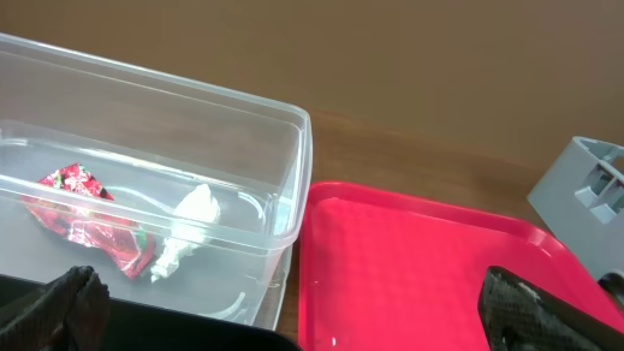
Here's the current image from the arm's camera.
**Question:** how far is the crinkled red printed wrapper away from the gripper tips
I need it in centimeters.
**Answer:** Approx. 22.9 cm.

